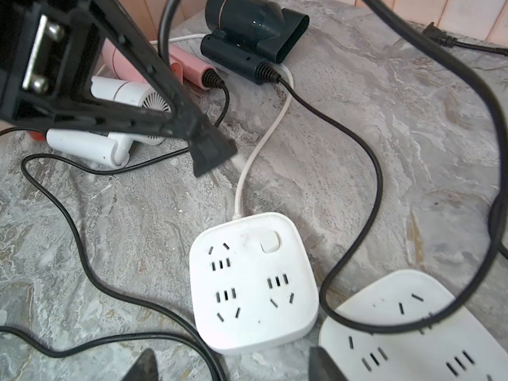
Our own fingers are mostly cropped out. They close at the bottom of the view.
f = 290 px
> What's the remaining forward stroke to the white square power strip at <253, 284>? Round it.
About 0.12 metres along the axis.
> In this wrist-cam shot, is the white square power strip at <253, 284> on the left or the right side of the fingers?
Looks like right.
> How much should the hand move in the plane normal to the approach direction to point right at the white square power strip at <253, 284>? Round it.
Move 0.01 metres right and 0.07 metres down.
